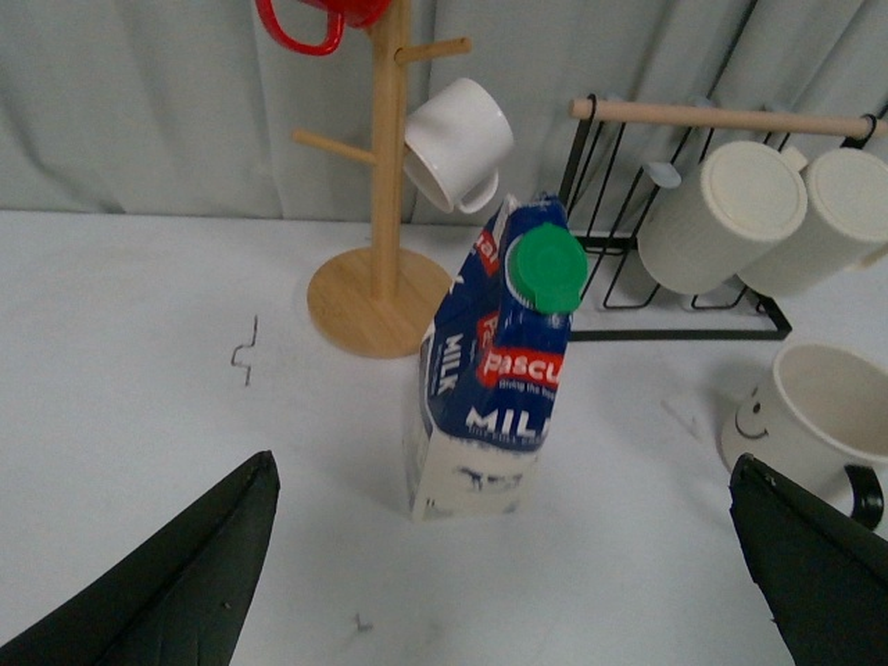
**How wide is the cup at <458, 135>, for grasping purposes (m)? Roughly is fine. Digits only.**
0.08

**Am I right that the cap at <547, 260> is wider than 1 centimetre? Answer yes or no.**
yes

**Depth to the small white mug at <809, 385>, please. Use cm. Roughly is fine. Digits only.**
40

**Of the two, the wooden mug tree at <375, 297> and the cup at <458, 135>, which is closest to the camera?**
cup

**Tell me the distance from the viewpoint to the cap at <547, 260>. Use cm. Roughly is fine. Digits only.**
21

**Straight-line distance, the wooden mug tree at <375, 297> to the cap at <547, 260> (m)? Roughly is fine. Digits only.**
0.26

